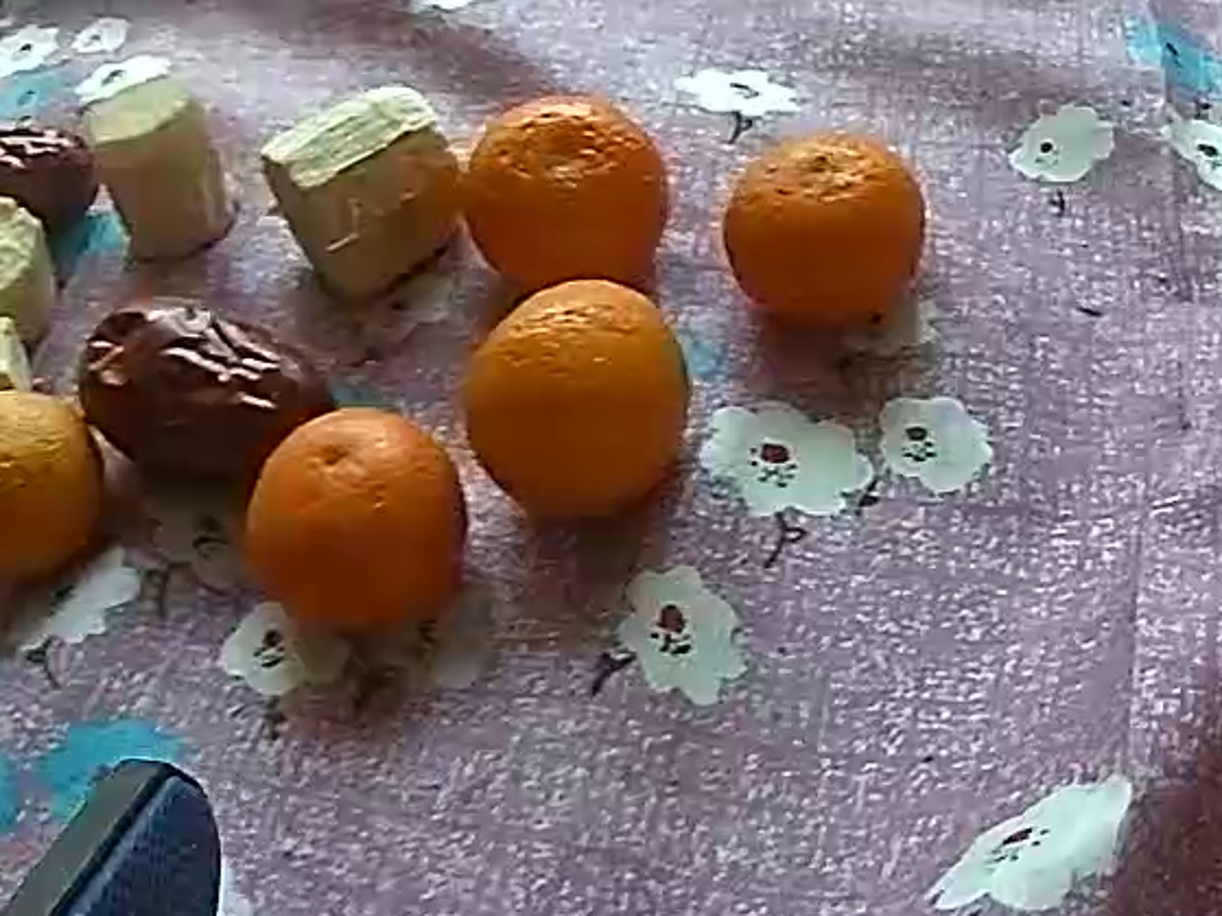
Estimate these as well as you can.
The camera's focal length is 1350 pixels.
Does the width of the pale rough chunk at 363,171 exceed 2cm?
1) No 2) Yes
2
How far off is the pale rough chunk at 363,171 from whoever took this picture?
1) 15.8cm 2) 23.0cm
2
